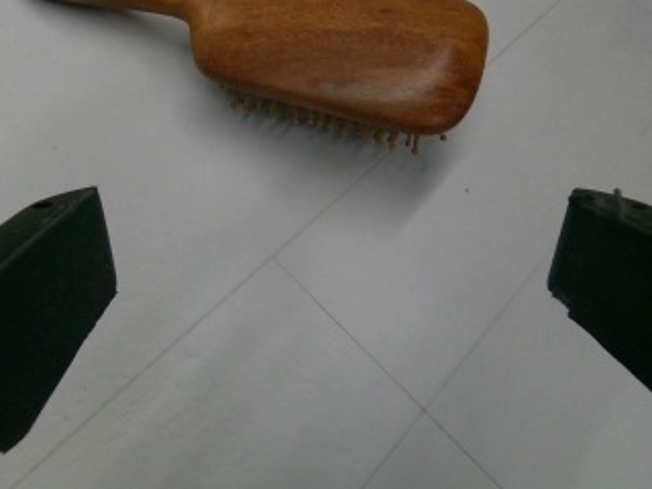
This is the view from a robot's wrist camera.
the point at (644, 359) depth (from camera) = 75 millimetres
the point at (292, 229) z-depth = 205 millimetres
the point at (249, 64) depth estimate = 186 millimetres
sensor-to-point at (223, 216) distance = 201 millimetres
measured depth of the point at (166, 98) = 216 millimetres
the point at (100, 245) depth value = 84 millimetres
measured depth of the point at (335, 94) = 183 millimetres
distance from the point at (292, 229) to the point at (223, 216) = 32 millimetres
